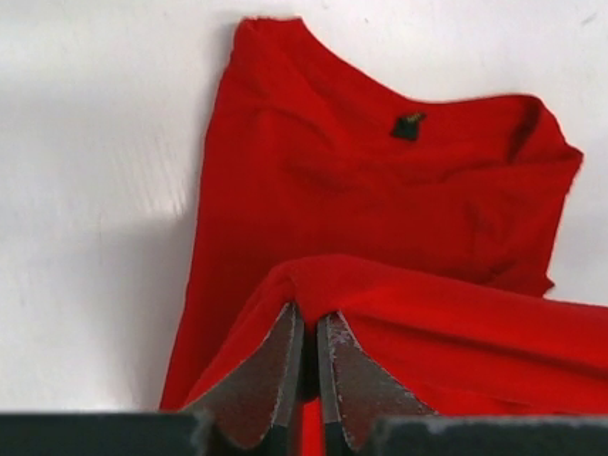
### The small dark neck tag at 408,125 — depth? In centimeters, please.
29.9 centimeters

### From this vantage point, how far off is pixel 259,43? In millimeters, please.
267 millimeters

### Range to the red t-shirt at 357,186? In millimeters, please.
294 millimeters

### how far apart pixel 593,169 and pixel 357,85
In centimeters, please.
16.5 centimeters

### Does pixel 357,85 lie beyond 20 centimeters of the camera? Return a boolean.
true

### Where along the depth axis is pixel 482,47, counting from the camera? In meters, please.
0.311 meters

